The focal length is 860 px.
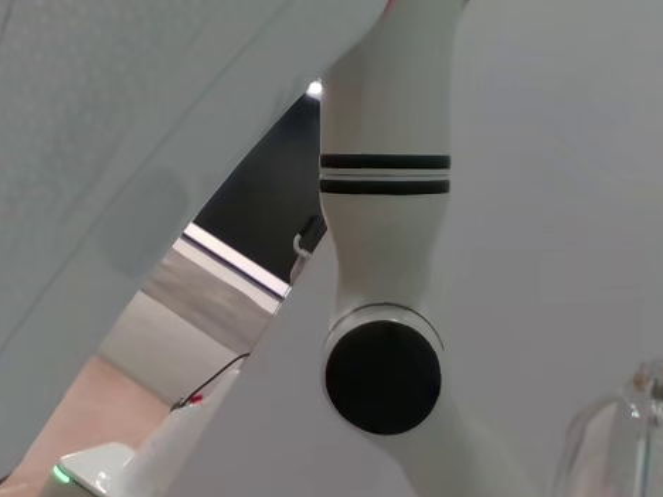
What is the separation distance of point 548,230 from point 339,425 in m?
0.256

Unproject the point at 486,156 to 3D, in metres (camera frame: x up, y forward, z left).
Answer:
(0.082, 0.762, -0.138)

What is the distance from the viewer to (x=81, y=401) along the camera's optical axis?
3420 millimetres

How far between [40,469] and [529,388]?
226.1 cm

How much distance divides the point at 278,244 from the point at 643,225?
3.742 m

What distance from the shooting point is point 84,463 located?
7.202 ft

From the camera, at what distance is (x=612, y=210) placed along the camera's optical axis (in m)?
0.730

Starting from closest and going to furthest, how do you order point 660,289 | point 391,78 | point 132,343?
point 391,78 < point 660,289 < point 132,343

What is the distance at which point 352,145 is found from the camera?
0.407 meters

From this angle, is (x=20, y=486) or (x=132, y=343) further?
(x=132, y=343)

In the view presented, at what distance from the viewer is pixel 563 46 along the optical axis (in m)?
0.756

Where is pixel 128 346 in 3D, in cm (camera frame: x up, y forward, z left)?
(-49.0, 433.0, 101.3)

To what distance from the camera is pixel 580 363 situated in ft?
2.370

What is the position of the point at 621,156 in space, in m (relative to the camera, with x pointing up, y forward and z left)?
(0.079, 0.733, -0.249)

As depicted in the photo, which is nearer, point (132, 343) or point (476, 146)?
point (476, 146)

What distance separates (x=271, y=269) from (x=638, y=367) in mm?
3778

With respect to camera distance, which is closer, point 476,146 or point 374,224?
point 374,224

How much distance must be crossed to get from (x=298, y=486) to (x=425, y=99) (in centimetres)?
47.7

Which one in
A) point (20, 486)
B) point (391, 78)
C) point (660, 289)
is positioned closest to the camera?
point (391, 78)

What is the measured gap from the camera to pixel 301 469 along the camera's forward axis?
777 mm

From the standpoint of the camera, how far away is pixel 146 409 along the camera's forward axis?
3.769 meters

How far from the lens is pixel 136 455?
2209mm

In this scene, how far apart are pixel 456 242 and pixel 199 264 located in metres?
4.178
